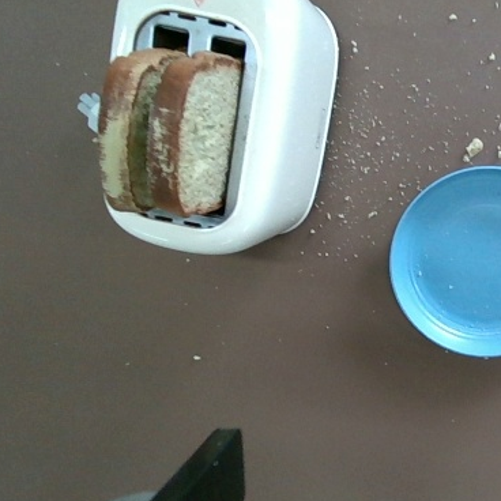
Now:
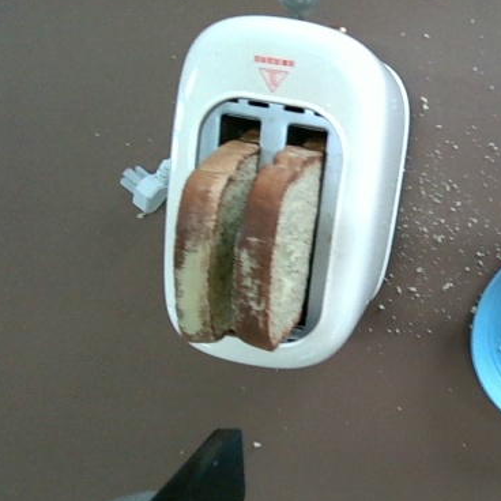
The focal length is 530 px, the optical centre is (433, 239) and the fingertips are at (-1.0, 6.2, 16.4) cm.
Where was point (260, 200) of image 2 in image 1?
[171, 79]
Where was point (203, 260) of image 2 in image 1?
[123, 128]
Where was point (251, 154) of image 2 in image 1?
[176, 56]
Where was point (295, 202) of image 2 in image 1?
[207, 91]
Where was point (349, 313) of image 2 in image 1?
[263, 205]
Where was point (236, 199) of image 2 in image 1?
[156, 86]
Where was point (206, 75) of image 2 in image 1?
out of view
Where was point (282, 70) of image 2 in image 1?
out of view
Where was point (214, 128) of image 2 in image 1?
[148, 37]
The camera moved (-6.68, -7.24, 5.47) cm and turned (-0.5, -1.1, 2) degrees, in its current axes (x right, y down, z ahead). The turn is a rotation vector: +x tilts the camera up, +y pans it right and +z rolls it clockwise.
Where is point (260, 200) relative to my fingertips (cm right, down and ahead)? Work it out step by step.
In image 1: (171, 79)
Lens distortion: small
Without the rotation = (171, 79) rotated by (0.5, 1.1, -2) degrees = (177, 84)
Disparity in y = 84 − 200 = -116 px
Pixels from centre = 84 − 239 = -155 px
Depth = (focal length × move down − pixels from centre × move ahead) ÷ disparity = (530 × (-7.24) − (-155) × 5.47) ÷ (-116) = (-3837.2 − (-847.85)) ÷ (-116) = -2989.35 ÷ (-116) = 25.8 cm
Right of the camera = (x − centre x) × depth ÷ focal length = (260 − 433) × 25.8 ÷ 530 = -8.4 cm
Down from the camera = (y − centre y) × depth ÷ focal length = (200 − 239) × 25.8 ÷ 530 = -1.9 cm
Offset = (right, down, depth) − fingertips = (-8.4, -1.9, 25.8) − (-1.0, 6.2, 16.4) = (-7.4, -8.1, 9.4) cm
Between the fingers? no
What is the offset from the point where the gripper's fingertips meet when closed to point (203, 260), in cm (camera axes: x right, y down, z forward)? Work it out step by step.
In image 1: (123, 128)
Lens distortion: small
Without the rotation = (123, 128) rotated by (0.5, 1.1, -2) degrees = (132, 135)
Disparity in y = 135 − 260 = -125 px
Pixels from centre = 135 − 239 = -104 px
Depth = (focal length × move down − pixels from centre × move ahead) ÷ disparity = (530 × (-7.24) − (-104) × 5.47) ÷ (-125) = (-3837.2 − (-568.88)) ÷ (-125) = -3268.32 ÷ (-125) = 26.1 cm
Right of the camera = (x − centre x) × depth ÷ focal length = (203 − 433) × 26.1 ÷ 530 = -11.3 cm
Down from the camera = (y − centre y) × depth ÷ focal length = (260 − 239) × 26.1 ÷ 530 = 1.0 cm
Offset = (right, down, depth) − fingertips = (-11.3, 1.0, 26.1) − (-1.0, 6.2, 16.4) = (-10.3, -5.2, 9.7) cm
Between the fingers? no
